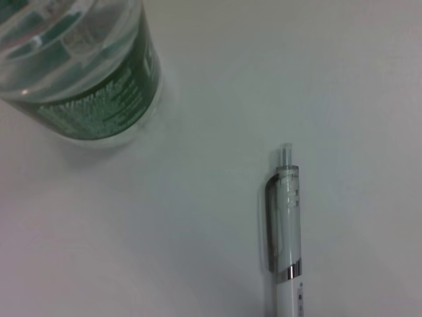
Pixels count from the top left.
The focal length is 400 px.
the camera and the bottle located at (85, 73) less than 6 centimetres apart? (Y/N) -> N
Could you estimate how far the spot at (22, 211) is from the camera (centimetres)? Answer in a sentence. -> Along the camera's viewing axis, the spot at (22, 211) is 19.7 centimetres out.
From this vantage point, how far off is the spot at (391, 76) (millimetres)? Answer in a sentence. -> The distance from the camera to the spot at (391, 76) is 208 millimetres.
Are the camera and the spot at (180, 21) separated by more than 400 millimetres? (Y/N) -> N
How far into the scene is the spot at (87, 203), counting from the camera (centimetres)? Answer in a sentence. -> The distance between the lens and the spot at (87, 203) is 19.7 centimetres.
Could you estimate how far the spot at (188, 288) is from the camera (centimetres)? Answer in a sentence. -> Relative to the camera, the spot at (188, 288) sits at a depth of 19.2 centimetres.
